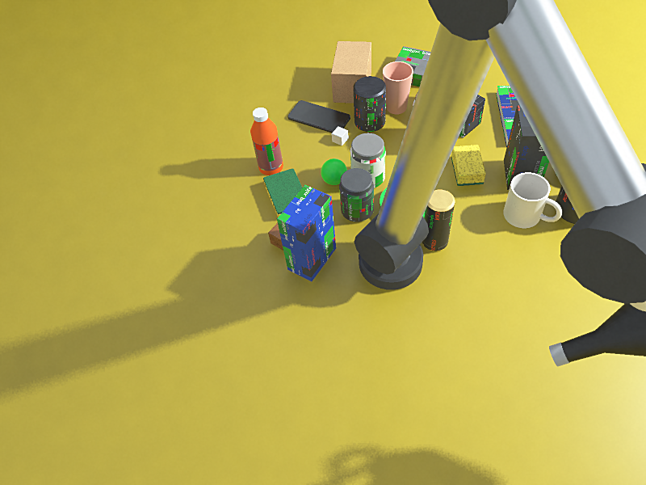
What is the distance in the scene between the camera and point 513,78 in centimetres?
60.0

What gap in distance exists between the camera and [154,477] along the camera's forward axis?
981mm

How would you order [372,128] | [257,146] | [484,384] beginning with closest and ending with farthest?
[484,384] < [257,146] < [372,128]

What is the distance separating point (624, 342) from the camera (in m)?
0.777

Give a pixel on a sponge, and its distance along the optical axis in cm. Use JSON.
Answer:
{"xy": [467, 165], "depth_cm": 128.3}

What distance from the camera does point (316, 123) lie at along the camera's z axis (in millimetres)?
1432

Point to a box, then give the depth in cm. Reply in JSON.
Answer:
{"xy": [350, 68], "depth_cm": 141.7}

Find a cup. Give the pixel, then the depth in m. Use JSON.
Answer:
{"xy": [397, 87], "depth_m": 1.366}

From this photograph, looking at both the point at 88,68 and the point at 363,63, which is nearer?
the point at 363,63

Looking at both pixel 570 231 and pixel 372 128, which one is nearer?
pixel 570 231

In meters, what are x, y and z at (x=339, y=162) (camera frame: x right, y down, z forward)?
(0.036, -0.171, 1.287)

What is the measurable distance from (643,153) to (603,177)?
87.6 cm

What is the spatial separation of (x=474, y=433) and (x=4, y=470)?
787 mm

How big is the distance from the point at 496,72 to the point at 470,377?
82.8cm

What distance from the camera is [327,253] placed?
1.191m

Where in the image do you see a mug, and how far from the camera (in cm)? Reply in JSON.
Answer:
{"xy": [529, 209], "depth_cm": 117.2}

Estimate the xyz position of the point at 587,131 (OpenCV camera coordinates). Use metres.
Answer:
(0.251, -0.105, 0.568)

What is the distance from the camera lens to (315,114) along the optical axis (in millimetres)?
1450

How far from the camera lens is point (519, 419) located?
99.4 cm

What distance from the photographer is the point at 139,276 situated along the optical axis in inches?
47.91

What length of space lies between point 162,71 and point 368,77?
0.591 meters
